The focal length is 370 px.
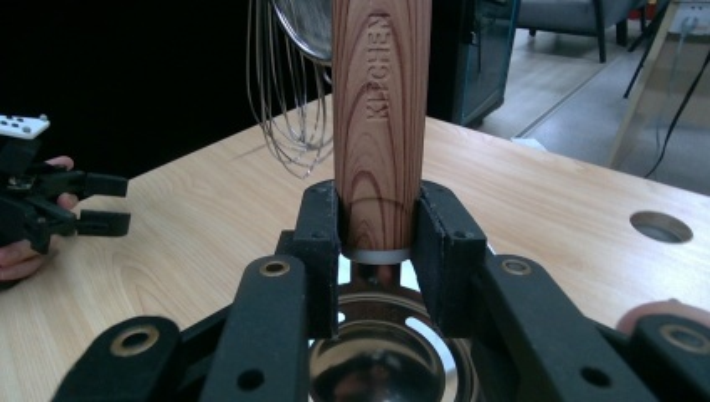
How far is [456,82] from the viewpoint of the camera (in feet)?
4.983

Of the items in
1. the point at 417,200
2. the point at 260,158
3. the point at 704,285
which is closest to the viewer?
the point at 417,200

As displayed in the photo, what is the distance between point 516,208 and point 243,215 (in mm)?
306

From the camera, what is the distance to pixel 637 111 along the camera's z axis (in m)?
1.304

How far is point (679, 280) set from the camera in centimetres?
30.6

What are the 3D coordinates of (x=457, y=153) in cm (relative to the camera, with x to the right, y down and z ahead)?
(14.3, -6.5, 50.2)

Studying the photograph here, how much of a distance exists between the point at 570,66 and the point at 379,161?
3182mm

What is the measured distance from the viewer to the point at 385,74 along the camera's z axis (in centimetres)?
8.7

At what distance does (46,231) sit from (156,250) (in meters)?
0.098

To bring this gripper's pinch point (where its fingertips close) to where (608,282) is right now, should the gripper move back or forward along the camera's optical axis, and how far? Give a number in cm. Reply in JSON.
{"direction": "forward", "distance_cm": 19.7}

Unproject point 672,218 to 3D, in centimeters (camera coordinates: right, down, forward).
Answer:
(32.4, 1.8, 36.8)

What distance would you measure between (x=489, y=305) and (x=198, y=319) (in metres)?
0.298

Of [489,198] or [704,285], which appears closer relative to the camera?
[704,285]

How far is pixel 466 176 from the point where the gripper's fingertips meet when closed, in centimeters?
36.6

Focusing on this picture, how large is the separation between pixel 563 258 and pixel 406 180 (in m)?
0.306

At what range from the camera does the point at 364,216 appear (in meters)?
0.096

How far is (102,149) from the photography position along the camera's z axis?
1006mm

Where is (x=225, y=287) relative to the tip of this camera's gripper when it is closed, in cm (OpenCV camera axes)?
(-12.7, 7.3, 22.3)

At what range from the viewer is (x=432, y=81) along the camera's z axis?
5.096 ft

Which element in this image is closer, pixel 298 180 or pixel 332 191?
pixel 332 191

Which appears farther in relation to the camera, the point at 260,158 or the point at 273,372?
the point at 260,158

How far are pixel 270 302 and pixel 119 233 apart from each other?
0.352 meters

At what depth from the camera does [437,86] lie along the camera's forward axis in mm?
1554

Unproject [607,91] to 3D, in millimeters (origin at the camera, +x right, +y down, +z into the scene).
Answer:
(1578, -682, 2251)

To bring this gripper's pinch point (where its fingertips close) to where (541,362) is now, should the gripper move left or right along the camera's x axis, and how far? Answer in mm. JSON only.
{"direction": "right", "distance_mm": 17}

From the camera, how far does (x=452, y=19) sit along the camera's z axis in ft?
4.524

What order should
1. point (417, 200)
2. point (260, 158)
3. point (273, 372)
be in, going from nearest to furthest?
point (273, 372), point (417, 200), point (260, 158)
